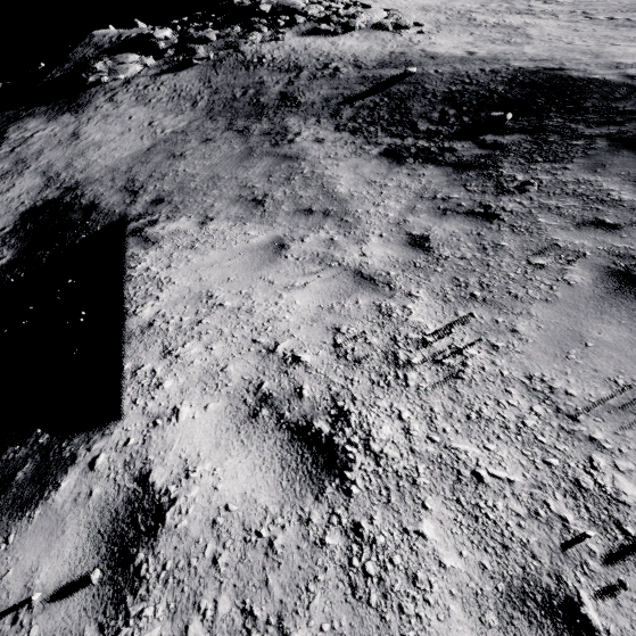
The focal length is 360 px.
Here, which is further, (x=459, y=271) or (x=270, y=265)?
(x=270, y=265)

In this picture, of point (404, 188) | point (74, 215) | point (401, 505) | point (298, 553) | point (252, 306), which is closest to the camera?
point (298, 553)

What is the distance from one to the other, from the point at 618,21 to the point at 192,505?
86.8ft

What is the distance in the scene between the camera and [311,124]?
10.6 metres

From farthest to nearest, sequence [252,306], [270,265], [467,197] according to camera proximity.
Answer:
[467,197] → [270,265] → [252,306]

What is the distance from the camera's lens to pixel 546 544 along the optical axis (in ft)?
5.47

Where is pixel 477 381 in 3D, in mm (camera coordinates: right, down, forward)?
(1150, 458, 2580)

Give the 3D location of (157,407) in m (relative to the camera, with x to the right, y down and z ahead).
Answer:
(-1.12, 0.63, 2.59)

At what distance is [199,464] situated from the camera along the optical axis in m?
2.18

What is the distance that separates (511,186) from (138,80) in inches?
749

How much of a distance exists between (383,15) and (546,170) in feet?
69.1

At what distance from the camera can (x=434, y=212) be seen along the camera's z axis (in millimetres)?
5303

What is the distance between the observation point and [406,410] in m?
2.41

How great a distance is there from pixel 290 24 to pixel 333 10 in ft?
8.55

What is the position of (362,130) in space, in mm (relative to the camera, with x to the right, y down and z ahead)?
(1176, -4917, 9470)

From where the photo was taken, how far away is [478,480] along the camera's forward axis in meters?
1.96

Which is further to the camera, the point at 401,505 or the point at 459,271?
the point at 459,271

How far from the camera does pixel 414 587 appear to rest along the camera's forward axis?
5.16 feet

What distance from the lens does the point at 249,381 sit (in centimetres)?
275

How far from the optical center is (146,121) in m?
13.8

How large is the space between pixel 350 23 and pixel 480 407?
23.1 meters

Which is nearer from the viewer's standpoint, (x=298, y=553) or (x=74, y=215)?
(x=298, y=553)

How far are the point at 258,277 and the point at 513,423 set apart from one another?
10.1 ft
